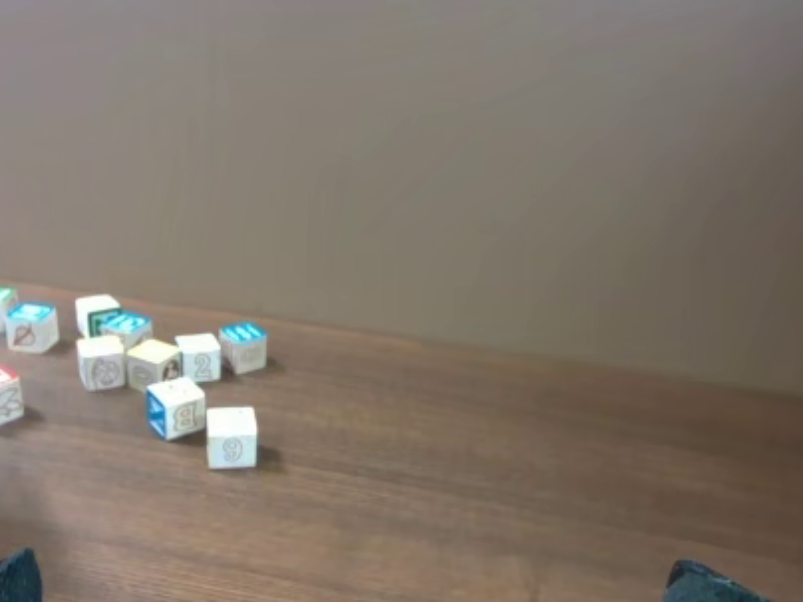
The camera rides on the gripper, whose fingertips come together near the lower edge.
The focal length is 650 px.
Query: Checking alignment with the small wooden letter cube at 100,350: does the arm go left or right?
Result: The side of the gripper that the small wooden letter cube at 100,350 is on is the left.
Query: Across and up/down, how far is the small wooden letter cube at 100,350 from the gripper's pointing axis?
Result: To line the gripper up with the small wooden letter cube at 100,350 in its own frame, it should move 7.5 inches to the left and 4.9 inches down.
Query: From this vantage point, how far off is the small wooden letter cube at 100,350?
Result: In this image, the depth of the small wooden letter cube at 100,350 is roughly 19.0 inches.
